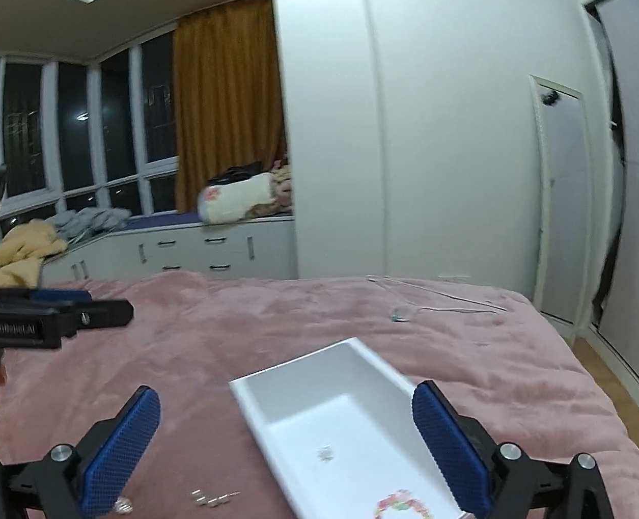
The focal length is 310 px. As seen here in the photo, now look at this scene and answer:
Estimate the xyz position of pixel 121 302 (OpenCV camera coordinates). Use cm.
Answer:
(-12.8, 2.5, 17.2)

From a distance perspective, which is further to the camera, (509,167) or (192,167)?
(192,167)

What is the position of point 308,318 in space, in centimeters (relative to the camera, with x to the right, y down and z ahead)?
(-2.3, 12.7, 67.2)

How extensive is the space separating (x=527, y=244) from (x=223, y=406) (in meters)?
1.52

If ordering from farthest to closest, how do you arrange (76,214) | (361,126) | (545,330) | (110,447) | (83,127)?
(83,127)
(76,214)
(361,126)
(545,330)
(110,447)

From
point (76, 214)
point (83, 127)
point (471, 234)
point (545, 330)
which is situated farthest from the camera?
point (83, 127)

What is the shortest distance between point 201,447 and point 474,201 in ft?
4.58

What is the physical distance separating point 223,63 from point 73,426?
2.40 m

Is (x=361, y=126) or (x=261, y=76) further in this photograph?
(x=261, y=76)

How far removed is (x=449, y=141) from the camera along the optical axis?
4.054 feet

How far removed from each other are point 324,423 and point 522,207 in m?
1.40

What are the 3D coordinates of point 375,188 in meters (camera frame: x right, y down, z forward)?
(0.239, -0.301, 1.291)

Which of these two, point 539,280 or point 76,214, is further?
point 76,214

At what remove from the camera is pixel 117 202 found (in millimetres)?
2485

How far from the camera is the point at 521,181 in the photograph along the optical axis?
1.24 meters

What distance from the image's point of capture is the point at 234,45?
73.71 inches

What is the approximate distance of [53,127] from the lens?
5.707ft

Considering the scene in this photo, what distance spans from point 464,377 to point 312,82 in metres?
1.20

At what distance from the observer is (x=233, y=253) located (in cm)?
178.7

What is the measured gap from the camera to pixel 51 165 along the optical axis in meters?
1.79

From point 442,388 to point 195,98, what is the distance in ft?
7.60

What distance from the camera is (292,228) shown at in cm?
168.7

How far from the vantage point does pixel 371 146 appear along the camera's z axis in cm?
123.7
